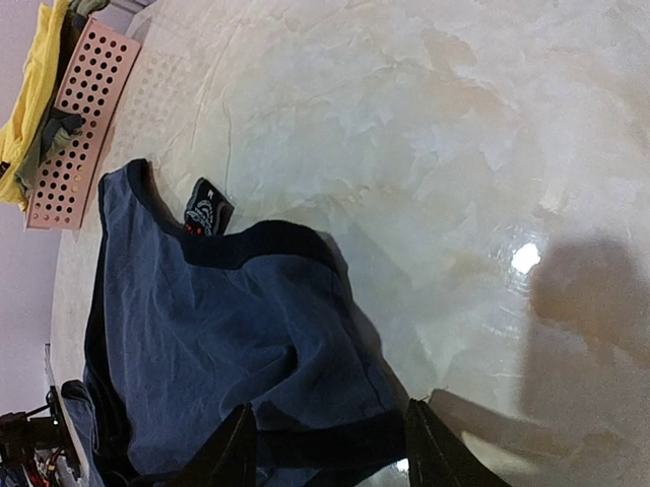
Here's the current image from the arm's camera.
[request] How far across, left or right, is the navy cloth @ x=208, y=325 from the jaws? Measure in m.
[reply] For the navy cloth @ x=208, y=325: 0.06 meters left.
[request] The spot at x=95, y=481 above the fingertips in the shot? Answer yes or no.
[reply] No.
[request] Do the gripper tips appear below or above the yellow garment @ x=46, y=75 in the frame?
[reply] In the frame, the gripper tips are below the yellow garment @ x=46, y=75.
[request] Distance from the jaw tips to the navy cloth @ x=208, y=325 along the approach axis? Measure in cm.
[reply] 7 centimeters more.
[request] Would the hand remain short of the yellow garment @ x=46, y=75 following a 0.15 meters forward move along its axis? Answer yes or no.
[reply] Yes.
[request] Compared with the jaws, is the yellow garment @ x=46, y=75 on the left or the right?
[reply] Left.
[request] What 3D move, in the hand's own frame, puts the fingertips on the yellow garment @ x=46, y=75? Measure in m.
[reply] The gripper should go 0.32 meters left, 0.15 meters up and 0.27 meters forward.
